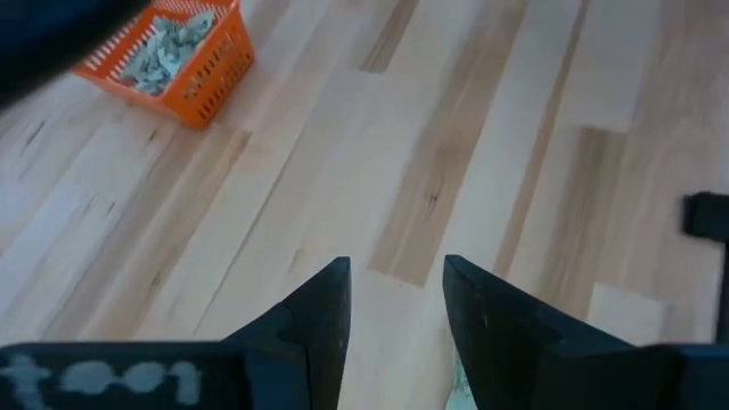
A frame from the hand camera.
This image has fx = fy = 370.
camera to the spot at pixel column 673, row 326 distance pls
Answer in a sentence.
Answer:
From where the picture was taken, the spot at pixel column 673, row 326 is about 0.188 m away.
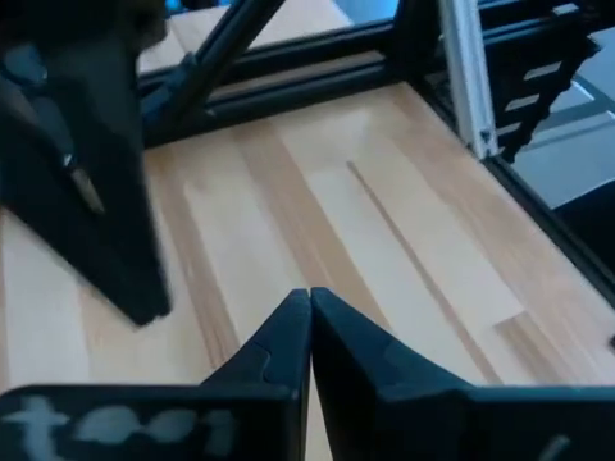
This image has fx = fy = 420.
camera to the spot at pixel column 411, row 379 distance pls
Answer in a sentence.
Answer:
From where the picture was taken, the spot at pixel column 411, row 379 is about 0.062 m away.
